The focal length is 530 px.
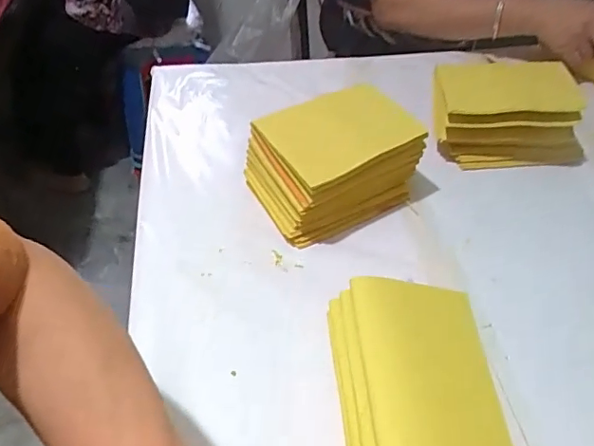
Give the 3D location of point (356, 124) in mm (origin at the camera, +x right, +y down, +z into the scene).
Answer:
(64, -106, 570)

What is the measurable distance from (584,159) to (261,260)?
0.437 m

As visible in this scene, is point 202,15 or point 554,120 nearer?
point 554,120

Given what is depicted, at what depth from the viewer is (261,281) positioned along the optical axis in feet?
1.779

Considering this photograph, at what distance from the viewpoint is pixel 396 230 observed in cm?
59.8

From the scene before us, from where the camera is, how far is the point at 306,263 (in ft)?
1.856

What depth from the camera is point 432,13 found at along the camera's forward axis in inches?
36.97

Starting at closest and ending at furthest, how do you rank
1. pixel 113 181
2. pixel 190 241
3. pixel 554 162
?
1. pixel 190 241
2. pixel 554 162
3. pixel 113 181

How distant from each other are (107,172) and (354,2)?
1433 millimetres

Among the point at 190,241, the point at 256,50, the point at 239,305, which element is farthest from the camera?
the point at 256,50

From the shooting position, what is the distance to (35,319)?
0.914 feet

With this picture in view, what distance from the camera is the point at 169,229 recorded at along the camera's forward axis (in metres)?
0.613

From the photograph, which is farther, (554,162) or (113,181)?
(113,181)

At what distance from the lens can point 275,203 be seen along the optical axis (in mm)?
583

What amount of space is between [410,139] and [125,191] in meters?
1.651

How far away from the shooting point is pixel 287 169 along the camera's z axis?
1.782 ft

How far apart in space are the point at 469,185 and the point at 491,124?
0.076m

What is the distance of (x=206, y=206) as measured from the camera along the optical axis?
0.643 m

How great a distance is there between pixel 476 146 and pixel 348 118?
0.186 metres

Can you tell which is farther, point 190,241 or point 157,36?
point 157,36

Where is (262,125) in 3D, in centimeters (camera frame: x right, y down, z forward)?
(-3.9, -10.8, 59.0)

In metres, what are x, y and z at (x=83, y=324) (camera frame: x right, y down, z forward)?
(-0.118, 0.056, 0.293)

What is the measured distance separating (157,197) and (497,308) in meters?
0.409
